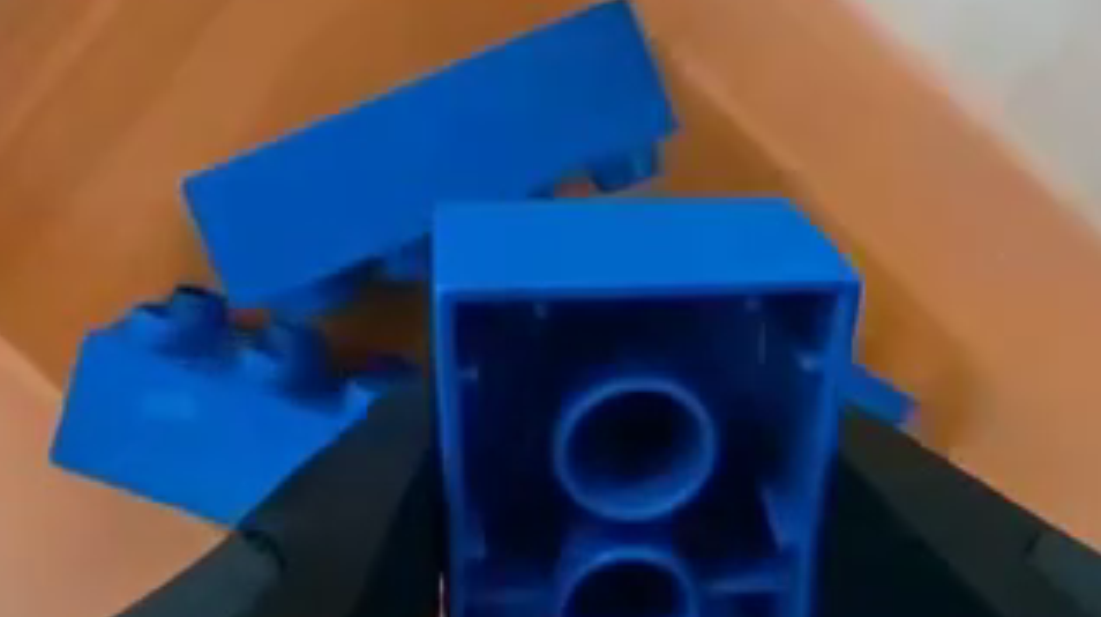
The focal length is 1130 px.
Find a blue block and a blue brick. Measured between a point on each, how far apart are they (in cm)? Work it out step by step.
Blue block: at (541, 116), depth: about 14.5 cm
Blue brick: at (209, 400), depth: about 15.1 cm
Difference in the image plane: about 5.8 cm
Depth difference = 15.1 - 14.5 = 0.6 cm
Total distance = sqrt(difference in the image plane^2 + depth difference^2) = sqrt(5.8^2 + 0.6^2) = 5.8 cm
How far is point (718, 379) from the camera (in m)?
0.092
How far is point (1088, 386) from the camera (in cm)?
17.9
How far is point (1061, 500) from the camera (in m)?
0.181
